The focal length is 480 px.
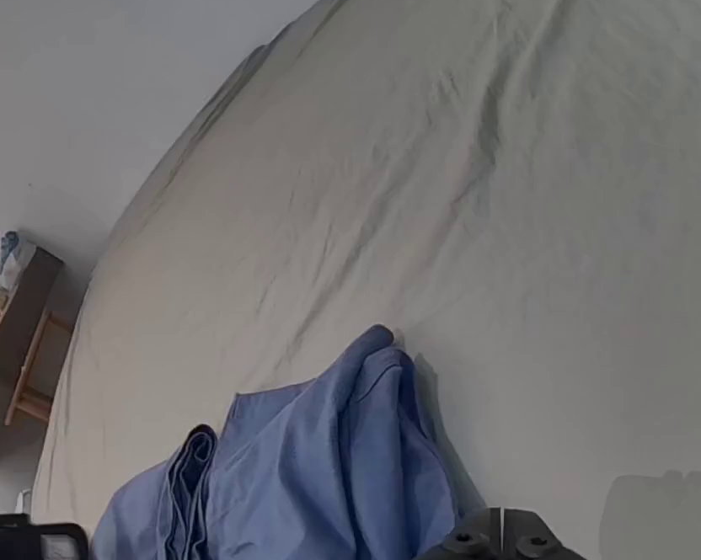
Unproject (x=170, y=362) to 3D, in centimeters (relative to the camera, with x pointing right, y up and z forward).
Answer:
(-22.7, -9.6, 57.5)

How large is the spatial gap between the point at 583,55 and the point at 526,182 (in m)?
0.13

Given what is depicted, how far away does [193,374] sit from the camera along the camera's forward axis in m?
0.50

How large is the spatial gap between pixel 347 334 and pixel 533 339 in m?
0.15

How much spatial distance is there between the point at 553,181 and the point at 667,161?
0.07 metres

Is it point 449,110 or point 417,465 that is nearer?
point 417,465

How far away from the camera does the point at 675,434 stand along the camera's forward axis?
146 millimetres

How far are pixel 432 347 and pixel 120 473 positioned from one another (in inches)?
20.12

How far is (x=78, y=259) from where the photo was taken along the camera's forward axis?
187.6 cm

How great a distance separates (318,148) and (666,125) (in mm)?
398

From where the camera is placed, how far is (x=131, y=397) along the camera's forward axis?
645 millimetres

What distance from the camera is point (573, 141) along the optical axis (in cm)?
26.7

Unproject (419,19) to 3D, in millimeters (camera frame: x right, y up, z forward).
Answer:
(71, 346, 579)

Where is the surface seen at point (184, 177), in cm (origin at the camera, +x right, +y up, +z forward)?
(-40.4, 24.0, 110.7)

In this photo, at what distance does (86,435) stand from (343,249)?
683mm

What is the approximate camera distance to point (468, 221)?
0.30m

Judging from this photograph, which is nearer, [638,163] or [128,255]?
[638,163]

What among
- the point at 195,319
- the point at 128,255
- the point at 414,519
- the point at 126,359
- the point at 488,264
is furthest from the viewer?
the point at 128,255

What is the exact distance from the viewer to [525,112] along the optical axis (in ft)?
1.04

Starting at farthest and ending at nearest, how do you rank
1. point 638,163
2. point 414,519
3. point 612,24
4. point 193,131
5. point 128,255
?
1. point 193,131
2. point 128,255
3. point 612,24
4. point 638,163
5. point 414,519

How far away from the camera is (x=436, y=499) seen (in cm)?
19.8

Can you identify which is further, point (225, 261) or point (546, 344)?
point (225, 261)

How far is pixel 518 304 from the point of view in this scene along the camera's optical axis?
237 mm
